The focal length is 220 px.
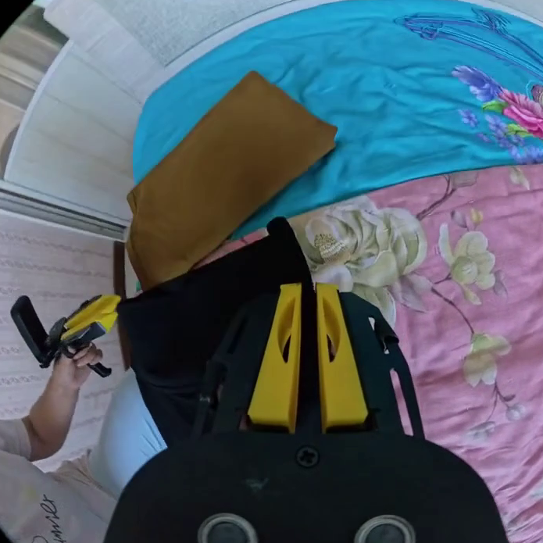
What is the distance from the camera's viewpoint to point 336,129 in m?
0.237

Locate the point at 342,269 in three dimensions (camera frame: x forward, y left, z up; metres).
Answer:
(0.221, -0.074, 0.003)

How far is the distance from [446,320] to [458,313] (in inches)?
0.59

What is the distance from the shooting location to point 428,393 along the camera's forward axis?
166 mm

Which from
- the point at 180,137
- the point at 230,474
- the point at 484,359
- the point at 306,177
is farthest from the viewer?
the point at 180,137

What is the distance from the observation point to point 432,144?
0.200 meters

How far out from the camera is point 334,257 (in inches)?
8.95

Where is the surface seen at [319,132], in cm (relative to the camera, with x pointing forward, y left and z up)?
(24.4, -5.5, 17.7)

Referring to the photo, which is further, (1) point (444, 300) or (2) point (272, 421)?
(1) point (444, 300)

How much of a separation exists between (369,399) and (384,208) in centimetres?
21.6

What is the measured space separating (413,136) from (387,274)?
0.609 ft

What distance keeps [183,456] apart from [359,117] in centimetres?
35.2

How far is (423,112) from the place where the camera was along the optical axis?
207 mm

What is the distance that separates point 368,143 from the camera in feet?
0.763

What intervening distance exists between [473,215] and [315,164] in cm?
19.8

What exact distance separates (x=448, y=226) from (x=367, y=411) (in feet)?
0.737

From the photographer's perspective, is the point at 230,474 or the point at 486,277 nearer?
the point at 230,474

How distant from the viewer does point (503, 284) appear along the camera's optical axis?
145mm

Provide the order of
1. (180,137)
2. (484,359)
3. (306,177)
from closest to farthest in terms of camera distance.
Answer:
(484,359)
(306,177)
(180,137)

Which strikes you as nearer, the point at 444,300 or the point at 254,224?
the point at 444,300

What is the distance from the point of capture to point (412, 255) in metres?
0.197

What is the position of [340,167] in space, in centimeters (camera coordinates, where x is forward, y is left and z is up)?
(24.3, -8.0, 12.7)

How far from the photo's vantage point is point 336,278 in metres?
0.221
